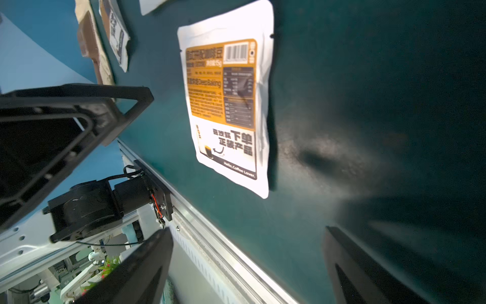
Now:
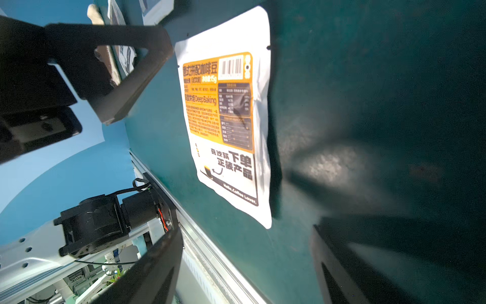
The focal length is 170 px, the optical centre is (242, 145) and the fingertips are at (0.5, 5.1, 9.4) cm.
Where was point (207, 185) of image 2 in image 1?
[206, 165]
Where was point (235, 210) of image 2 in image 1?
[234, 185]
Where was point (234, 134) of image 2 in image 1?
[237, 114]
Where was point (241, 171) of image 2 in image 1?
[241, 149]
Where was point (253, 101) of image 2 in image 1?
[256, 84]
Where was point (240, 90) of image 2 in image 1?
[244, 73]
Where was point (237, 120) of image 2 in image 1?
[240, 101]
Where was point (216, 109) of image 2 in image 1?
[220, 91]
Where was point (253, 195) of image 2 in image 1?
[253, 169]
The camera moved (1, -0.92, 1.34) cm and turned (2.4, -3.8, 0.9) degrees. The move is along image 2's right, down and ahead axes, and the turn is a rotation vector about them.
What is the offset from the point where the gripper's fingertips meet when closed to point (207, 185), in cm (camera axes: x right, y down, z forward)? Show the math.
Match in image 1: (206, 165)
Lens distortion: small, but non-square pixels can throw off triangulation
Depth by eye ≈ 17.4 cm
Right of the camera ≈ -3.6 cm
Down from the camera ≈ 3.8 cm
From the fingertips = (right, down, depth) - fingertips = (-3.6, 3.8, 17.4) - (0.5, 5.1, 9.4) = (-4.1, -1.3, 8.0) cm
Would the fingertips close on that exact spot? no
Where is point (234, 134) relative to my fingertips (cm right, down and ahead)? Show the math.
Match in image 1: (237, 114)
Lens distortion: small
With the camera's turn undone = (237, 114) rotated by (-2.4, 3.8, -0.9) degrees = (248, 121)
Shift in x = 248 - 234 = 14 px
Pixels from centre = 248 - 242 = 6 px
Depth = (focal length * move right - pixels from centre * move ahead) / shift = (170 * 1 - 6 * 1.34) / 14 = (170 - 8.04) / 14 = 161.96 / 14 = 11.6 cm
Right of the camera = (x - centre x) * depth / focal length = (234 - 242) * 11.6 / 170 = -0.5 cm
Down from the camera = (y - centre y) * depth / focal length = (134 - 145) * 11.6 / 170 = -0.8 cm
From the fingertips = (right, down, depth) - fingertips = (-0.5, -0.8, 11.6) - (0.5, 5.1, 9.4) = (-1.0, -5.9, 2.2) cm
Would the fingertips close on that exact spot? no
